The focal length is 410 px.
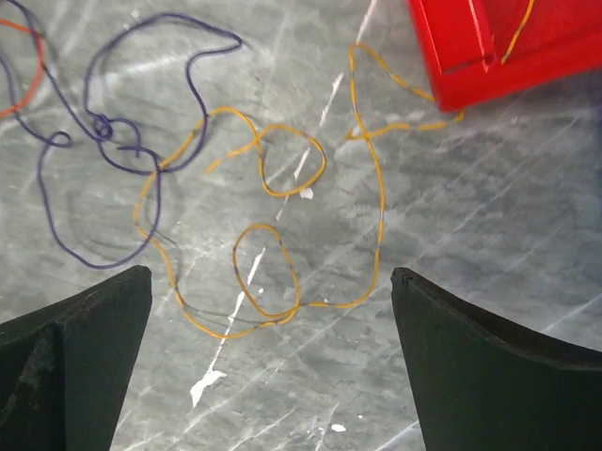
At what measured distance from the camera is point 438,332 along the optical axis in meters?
0.104

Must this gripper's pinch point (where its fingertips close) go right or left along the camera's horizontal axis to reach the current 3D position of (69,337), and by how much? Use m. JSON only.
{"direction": "left", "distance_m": 0.041}

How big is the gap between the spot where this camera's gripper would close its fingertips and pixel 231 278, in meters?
0.086

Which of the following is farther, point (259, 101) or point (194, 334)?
point (194, 334)

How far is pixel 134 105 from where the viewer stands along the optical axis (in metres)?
0.212

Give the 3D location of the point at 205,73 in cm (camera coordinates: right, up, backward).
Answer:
(-4.9, 7.7, -20.5)

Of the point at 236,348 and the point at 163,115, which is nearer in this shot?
the point at 163,115

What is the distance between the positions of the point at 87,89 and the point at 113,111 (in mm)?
18

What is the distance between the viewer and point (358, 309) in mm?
226

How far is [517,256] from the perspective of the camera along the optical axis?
212 mm

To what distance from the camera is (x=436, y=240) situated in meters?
0.214

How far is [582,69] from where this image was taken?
0.129 meters

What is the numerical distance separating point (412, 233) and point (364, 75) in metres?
0.083

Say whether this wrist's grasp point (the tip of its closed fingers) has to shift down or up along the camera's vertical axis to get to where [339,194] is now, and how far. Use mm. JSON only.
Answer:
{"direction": "up", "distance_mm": 34}

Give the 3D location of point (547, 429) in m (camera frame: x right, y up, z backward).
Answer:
(0.037, -0.031, -0.062)

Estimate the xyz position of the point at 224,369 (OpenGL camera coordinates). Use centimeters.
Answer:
(-4.6, -8.7, -24.3)

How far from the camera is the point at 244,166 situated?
21.4 cm

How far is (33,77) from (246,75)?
119 mm

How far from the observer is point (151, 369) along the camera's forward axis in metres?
0.248

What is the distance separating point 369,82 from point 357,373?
0.521ft

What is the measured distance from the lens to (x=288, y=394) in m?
0.243

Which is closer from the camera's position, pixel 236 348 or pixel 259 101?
pixel 259 101

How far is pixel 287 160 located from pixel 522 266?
0.435ft

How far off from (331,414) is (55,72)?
24.8 centimetres

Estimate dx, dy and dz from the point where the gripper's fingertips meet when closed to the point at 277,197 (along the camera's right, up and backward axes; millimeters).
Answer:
(-1, 33, -68)
